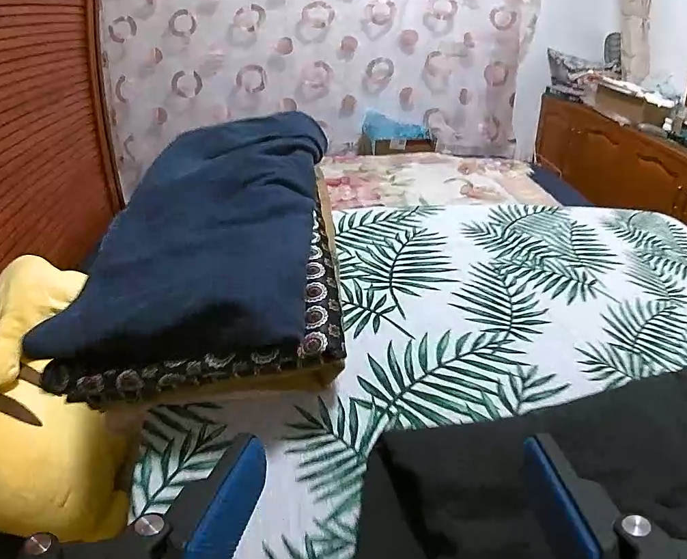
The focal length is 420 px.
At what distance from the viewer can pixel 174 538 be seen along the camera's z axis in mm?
68

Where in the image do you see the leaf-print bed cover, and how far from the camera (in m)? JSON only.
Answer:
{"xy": [506, 299], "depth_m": 0.316}

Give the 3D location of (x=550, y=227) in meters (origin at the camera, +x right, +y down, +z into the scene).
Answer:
(0.225, -0.062, 0.427)

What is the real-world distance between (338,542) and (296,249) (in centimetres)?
15.4

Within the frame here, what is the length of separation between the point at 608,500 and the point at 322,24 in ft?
6.77

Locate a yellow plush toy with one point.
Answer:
(28, 450)

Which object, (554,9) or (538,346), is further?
(554,9)

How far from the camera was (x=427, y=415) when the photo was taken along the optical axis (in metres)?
0.22

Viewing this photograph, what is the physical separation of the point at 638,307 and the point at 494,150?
2019 mm

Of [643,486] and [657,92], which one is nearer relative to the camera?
[643,486]

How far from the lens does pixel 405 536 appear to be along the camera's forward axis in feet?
0.50

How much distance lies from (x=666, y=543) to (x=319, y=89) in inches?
81.43

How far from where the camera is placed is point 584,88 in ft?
5.51

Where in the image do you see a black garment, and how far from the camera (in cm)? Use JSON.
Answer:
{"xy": [663, 443], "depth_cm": 17.8}

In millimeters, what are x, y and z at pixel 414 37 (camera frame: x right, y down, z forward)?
(299, -1181, 1787)

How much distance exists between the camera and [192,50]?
167.3 centimetres

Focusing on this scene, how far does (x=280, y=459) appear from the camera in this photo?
19.7 cm

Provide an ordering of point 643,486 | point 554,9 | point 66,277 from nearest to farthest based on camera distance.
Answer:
point 643,486, point 66,277, point 554,9

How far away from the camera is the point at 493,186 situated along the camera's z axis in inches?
49.33

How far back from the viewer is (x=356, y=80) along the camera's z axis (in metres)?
1.88
